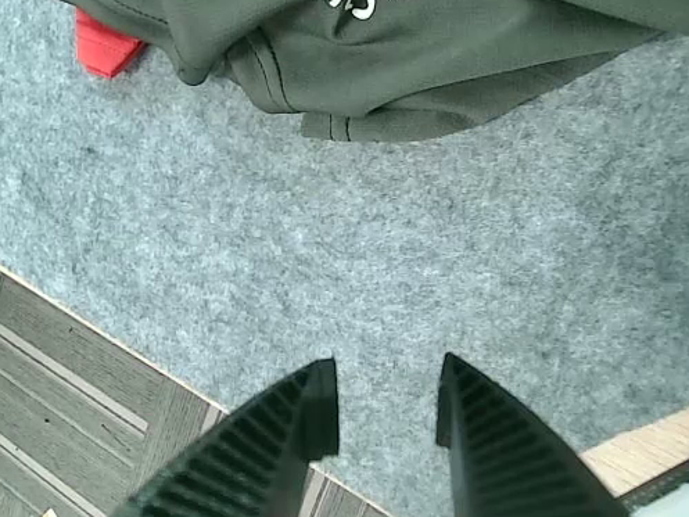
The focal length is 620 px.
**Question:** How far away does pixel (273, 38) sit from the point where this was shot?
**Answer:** 0.23 m

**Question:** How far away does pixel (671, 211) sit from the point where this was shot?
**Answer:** 0.19 m

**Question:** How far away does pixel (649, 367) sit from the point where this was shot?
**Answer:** 0.19 m

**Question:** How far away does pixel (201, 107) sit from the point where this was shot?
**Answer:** 0.26 m

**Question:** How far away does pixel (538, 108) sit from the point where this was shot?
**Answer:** 0.20 m

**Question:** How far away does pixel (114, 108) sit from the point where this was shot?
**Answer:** 0.28 m

